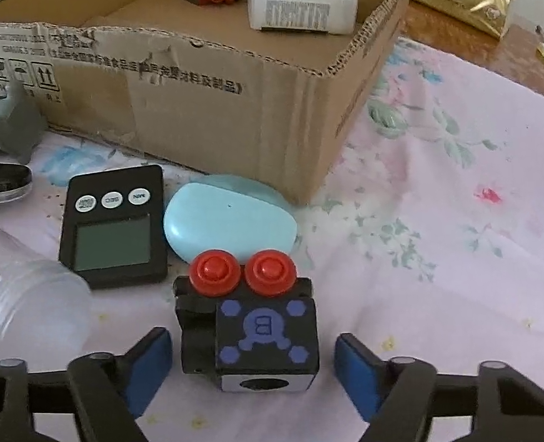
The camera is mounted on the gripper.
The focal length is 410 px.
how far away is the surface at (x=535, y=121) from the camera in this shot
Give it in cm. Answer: 29.1 centimetres
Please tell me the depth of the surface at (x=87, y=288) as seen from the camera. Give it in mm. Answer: 140 millimetres
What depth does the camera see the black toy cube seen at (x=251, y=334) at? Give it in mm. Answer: 135 millimetres
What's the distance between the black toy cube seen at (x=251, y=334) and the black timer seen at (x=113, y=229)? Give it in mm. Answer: 89 millimetres
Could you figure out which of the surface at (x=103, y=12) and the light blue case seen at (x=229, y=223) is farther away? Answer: the surface at (x=103, y=12)
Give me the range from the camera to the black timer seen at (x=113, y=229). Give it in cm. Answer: 18.2 centimetres
